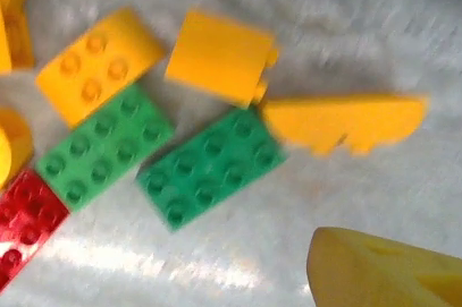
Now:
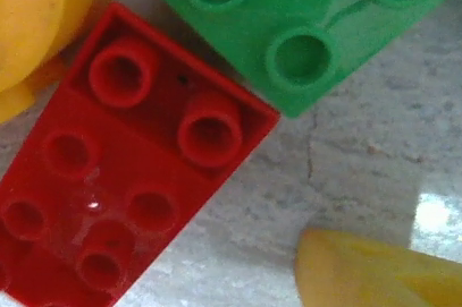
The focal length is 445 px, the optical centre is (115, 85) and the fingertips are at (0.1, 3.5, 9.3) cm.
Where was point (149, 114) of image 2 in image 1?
[30, 206]
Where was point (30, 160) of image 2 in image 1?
out of view
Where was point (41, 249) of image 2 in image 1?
out of view
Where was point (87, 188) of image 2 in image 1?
[7, 231]
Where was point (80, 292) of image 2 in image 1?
out of view
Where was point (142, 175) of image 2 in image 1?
[26, 228]
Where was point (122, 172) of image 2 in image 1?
[20, 226]
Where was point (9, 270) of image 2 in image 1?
out of view
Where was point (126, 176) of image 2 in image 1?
[21, 228]
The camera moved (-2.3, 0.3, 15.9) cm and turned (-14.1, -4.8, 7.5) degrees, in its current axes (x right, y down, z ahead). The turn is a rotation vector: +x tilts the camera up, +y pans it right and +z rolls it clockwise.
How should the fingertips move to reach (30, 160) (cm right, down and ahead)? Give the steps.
Same point in image 1: out of view, so can't triangulate
Depth by eye ≈ 7.8 cm
Right of the camera = (x - centre x) * depth / focal length = (30 - 115) * 7.8 / 445 = -1.5 cm
Down from the camera = (y - centre y) * depth / focal length = (160 - 85) * 7.8 / 445 = 1.3 cm
Offset = (right, down, depth) - fingertips = (-1.5, 1.3, 7.8) - (0.1, 3.5, 9.3) = (-1.6, -2.2, -1.5) cm
Between the fingers? no
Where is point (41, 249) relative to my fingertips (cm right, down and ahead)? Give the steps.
Same point in image 1: out of view, so can't triangulate
Depth by eye ≈ 8.6 cm
Right of the camera = (x - centre x) * depth / focal length = (41 - 115) * 8.6 / 445 = -1.4 cm
Down from the camera = (y - centre y) * depth / focal length = (249 - 85) * 8.6 / 445 = 3.2 cm
Offset = (right, down, depth) - fingertips = (-1.4, 3.2, 8.6) - (0.1, 3.5, 9.3) = (-1.5, -0.3, -0.7) cm
Between the fingers? yes
